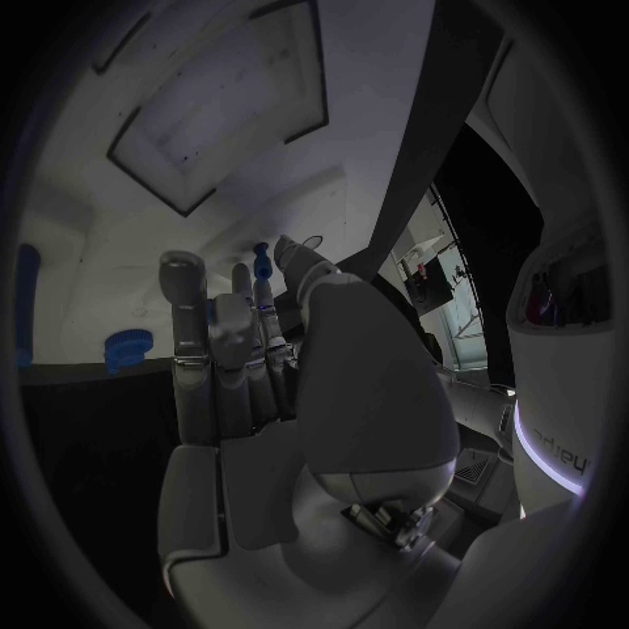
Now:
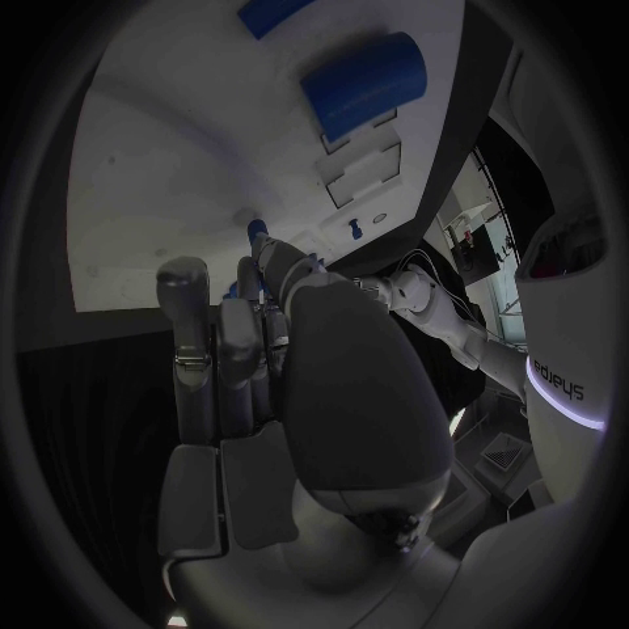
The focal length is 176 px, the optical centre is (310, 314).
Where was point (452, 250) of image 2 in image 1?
[405, 283]
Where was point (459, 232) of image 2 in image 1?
[412, 265]
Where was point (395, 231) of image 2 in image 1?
[342, 265]
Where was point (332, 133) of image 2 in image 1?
moved
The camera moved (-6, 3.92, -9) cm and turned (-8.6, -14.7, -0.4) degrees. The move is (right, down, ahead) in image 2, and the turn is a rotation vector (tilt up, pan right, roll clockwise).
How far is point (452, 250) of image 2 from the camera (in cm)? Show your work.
Same point in image 1: (405, 283)
Lens distortion: too large to triangulate
Depth by eye ≈ 125.2 cm
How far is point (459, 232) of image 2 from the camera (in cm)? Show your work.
Same point in image 1: (412, 265)
Lens distortion: too large to triangulate
Depth by eye ≈ 119.3 cm
